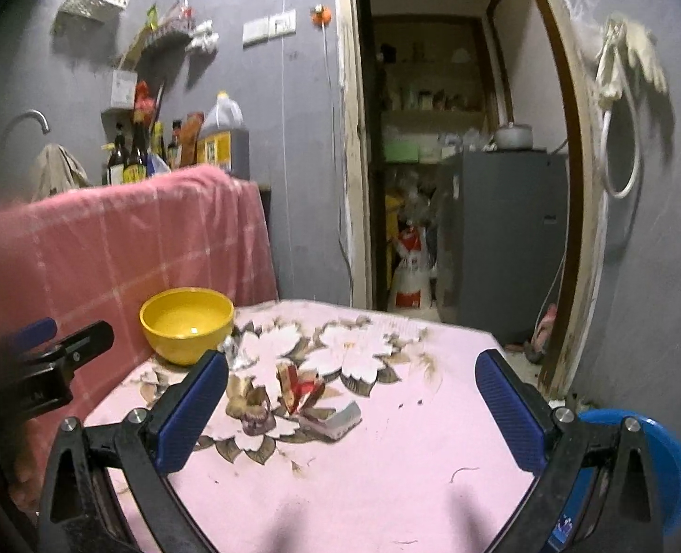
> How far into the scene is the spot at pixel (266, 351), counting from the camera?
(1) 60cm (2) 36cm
(2) 36cm
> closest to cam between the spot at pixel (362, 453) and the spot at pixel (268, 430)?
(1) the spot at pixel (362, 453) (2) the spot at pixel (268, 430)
(1) the spot at pixel (362, 453)
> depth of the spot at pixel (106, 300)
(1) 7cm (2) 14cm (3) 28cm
(3) 28cm
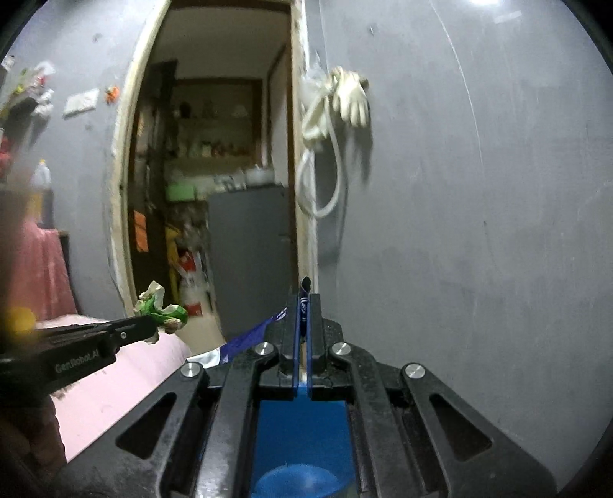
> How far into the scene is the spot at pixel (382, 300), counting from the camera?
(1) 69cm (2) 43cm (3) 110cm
(1) 69cm
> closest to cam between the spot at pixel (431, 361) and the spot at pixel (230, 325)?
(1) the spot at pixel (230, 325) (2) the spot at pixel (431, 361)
(2) the spot at pixel (431, 361)
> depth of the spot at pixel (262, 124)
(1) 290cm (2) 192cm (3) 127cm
(2) 192cm
